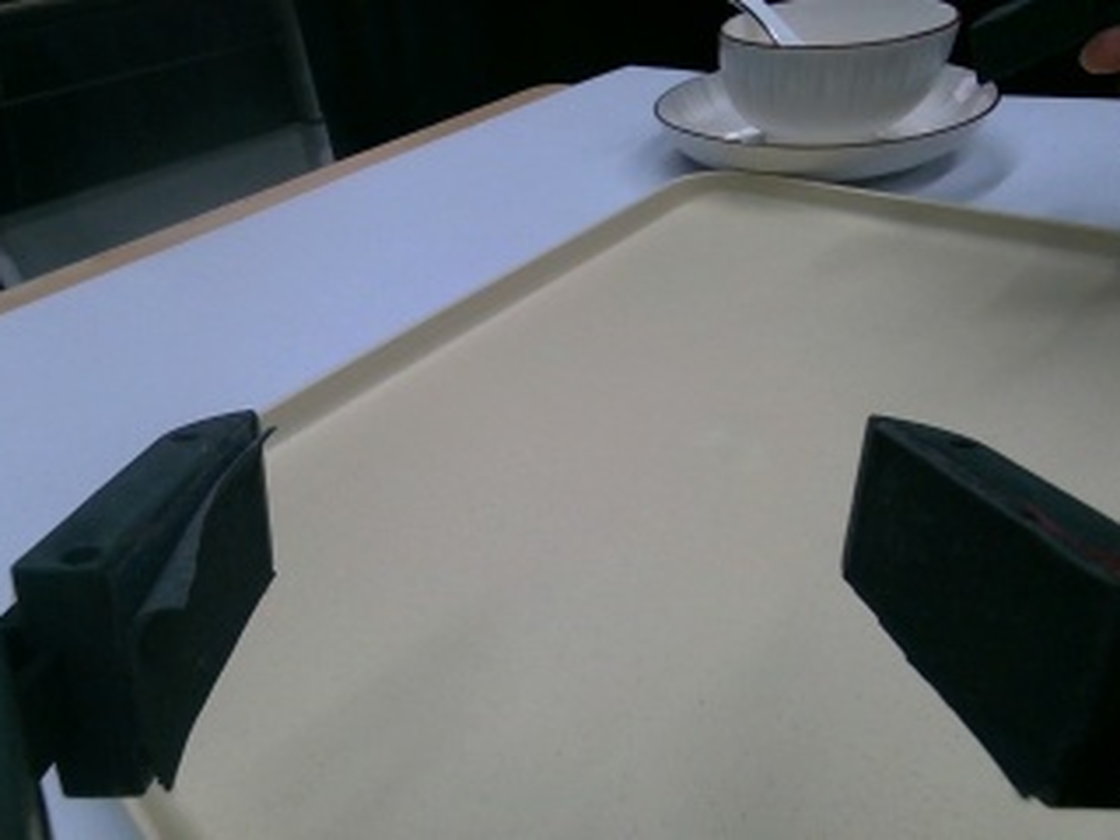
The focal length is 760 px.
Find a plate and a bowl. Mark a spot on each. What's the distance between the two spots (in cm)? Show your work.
Plate: pixel (922, 134), depth ≈ 36.8 cm
Bowl: pixel (820, 92), depth ≈ 37.6 cm
Difference in the image plane ≈ 5.2 cm
Depth difference = 37.6 - 36.8 = 0.8 cm
Total distance = √(difference in the image plane² + depth difference²) = √(5.2² + 0.8²) = 5.3 cm
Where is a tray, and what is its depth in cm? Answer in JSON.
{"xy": [561, 652], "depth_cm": 19.1}
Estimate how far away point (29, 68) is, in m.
1.455
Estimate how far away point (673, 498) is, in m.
0.230
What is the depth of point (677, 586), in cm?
20.4
